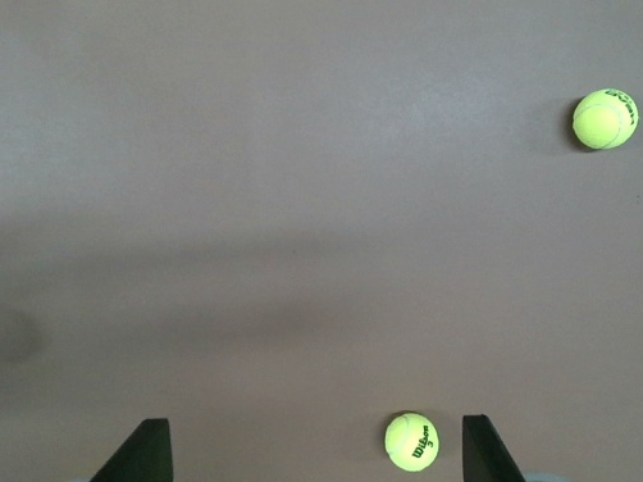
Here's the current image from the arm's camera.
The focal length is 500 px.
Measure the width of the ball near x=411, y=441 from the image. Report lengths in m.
0.067 m
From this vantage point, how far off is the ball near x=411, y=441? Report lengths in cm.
60.3 cm
